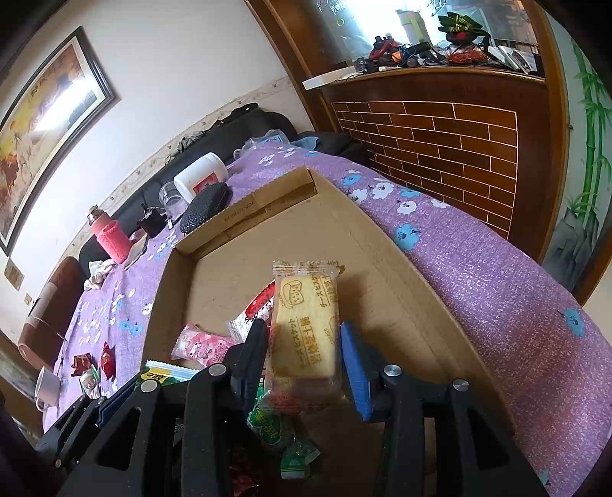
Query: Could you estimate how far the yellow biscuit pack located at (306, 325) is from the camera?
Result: 118 mm.
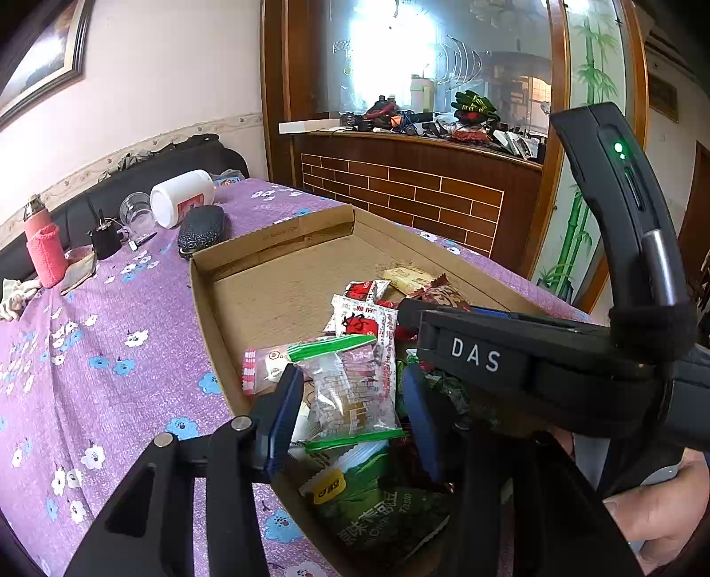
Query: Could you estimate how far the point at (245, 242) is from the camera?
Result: 270 mm.
